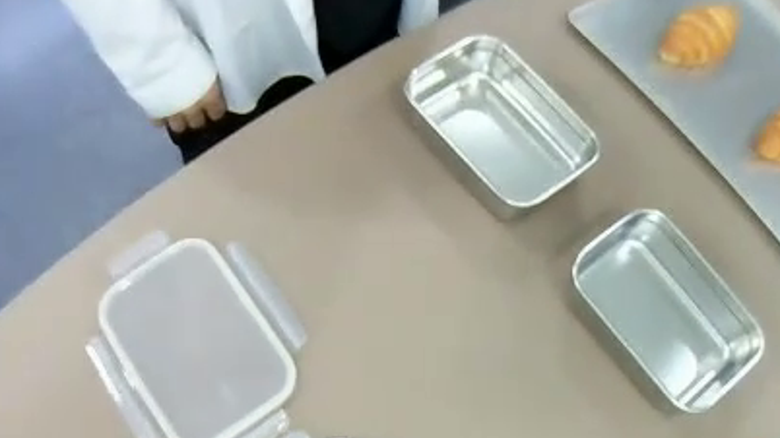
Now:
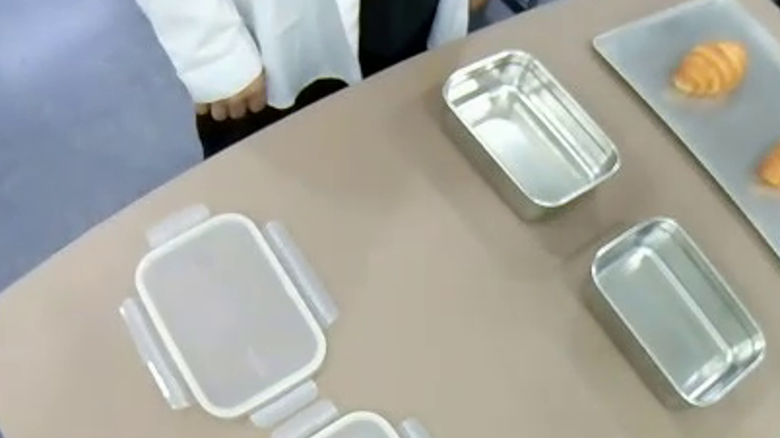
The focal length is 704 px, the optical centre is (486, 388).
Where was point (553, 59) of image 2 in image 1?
[524, 40]
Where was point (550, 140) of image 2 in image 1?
[525, 129]
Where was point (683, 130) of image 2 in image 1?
[670, 108]
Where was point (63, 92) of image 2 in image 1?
[44, 94]
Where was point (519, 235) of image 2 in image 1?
[495, 237]
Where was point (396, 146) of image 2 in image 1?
[361, 150]
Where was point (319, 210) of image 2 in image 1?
[282, 226]
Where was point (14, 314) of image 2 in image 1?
out of view
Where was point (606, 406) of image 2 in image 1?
[594, 415]
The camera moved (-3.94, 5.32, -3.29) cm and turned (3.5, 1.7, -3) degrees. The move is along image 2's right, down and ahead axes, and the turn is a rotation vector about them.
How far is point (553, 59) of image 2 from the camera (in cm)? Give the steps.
Same point in image 1: (524, 40)
Lens distortion: too large to triangulate
Estimated depth ≈ 80.0 cm
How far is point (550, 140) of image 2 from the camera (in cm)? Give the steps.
Same point in image 1: (525, 129)
Lens distortion: too large to triangulate
Estimated depth ≈ 75.6 cm
